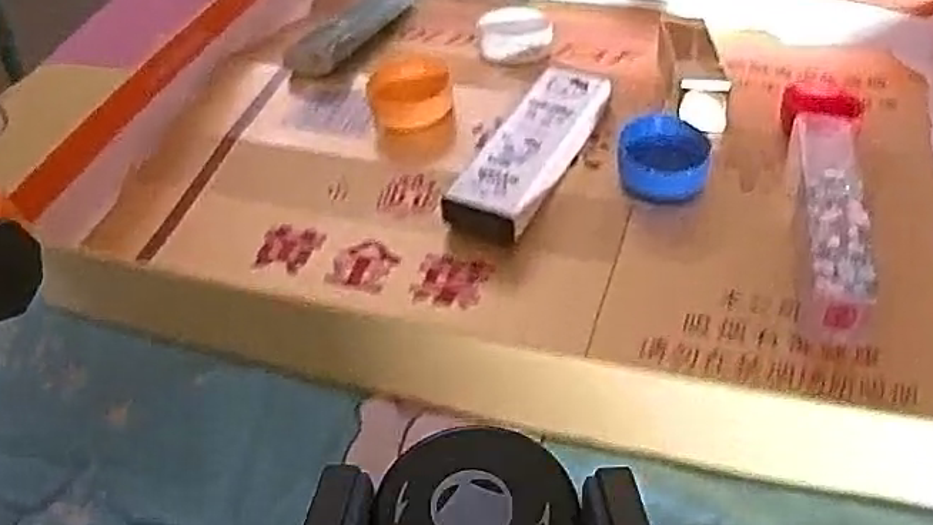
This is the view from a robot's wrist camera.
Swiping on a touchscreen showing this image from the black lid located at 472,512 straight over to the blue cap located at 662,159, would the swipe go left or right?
right
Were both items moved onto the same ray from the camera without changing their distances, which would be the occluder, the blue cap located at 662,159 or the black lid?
the black lid
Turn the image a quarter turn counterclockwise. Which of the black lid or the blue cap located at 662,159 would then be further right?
the black lid
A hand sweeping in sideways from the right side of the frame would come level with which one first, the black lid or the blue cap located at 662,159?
the blue cap
